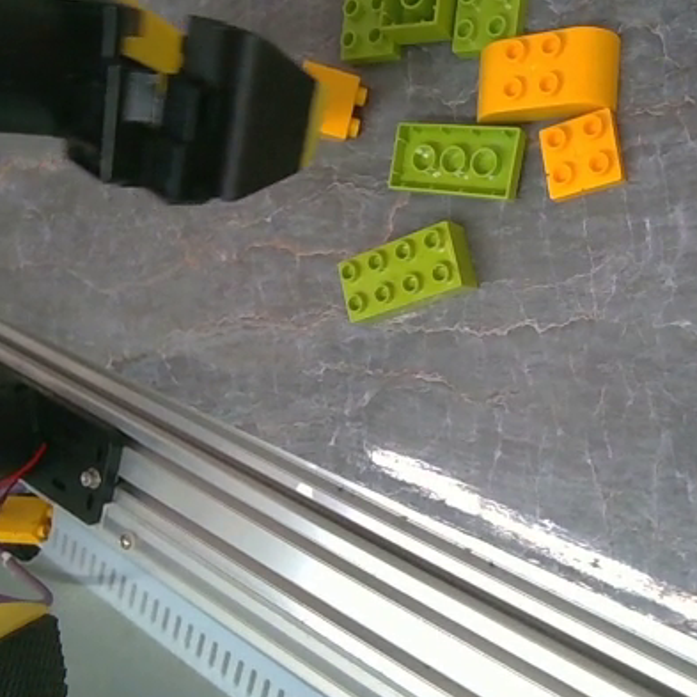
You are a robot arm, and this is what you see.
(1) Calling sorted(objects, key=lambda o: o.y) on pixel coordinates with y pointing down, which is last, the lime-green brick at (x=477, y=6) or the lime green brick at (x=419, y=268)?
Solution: The lime green brick.
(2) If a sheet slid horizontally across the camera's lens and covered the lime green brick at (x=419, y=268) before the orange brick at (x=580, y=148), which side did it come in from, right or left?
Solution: Left.
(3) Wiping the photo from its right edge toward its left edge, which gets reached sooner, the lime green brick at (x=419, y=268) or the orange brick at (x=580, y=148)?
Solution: The orange brick.
